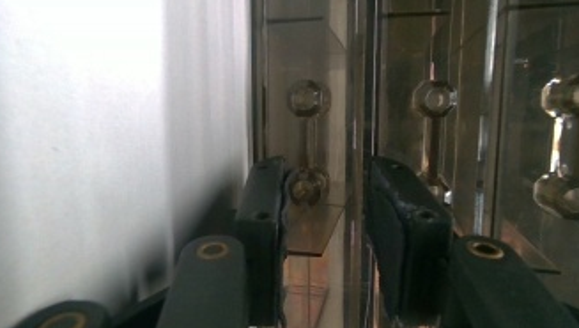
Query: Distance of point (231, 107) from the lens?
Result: approximately 10.0 centimetres
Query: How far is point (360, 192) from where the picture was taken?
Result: approximately 10.2 centimetres
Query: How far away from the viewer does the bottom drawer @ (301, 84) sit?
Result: approximately 9.9 centimetres
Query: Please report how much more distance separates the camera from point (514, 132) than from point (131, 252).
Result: approximately 2.7 centimetres
